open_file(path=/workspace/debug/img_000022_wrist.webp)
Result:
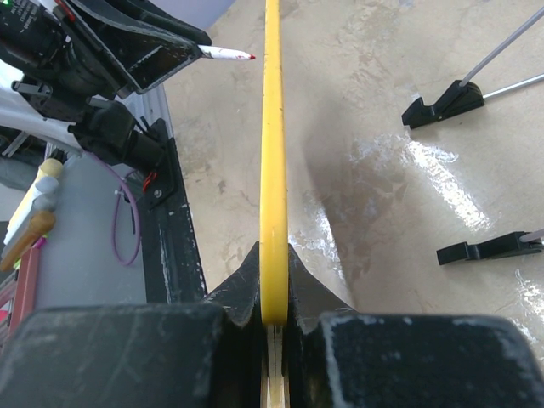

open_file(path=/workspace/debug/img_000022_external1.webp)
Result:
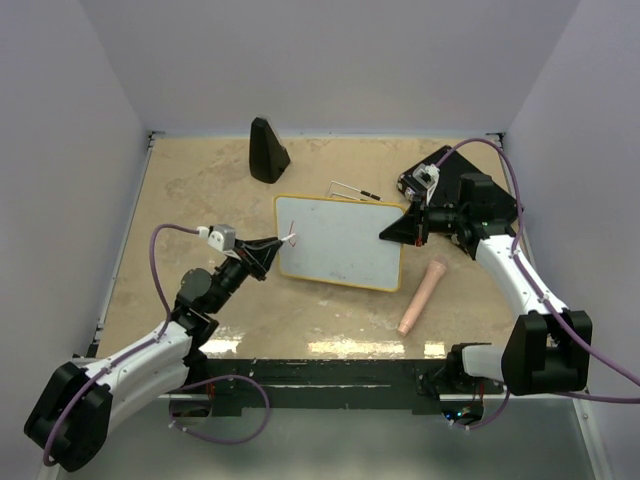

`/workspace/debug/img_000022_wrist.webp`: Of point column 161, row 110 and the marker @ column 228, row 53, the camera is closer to the marker @ column 228, row 53.
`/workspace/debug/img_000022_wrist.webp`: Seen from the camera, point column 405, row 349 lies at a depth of 0.032 metres.
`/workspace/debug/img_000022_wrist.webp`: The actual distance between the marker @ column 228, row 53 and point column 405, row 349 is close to 0.289 metres.
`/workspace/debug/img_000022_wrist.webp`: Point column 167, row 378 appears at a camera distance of 0.030 metres.
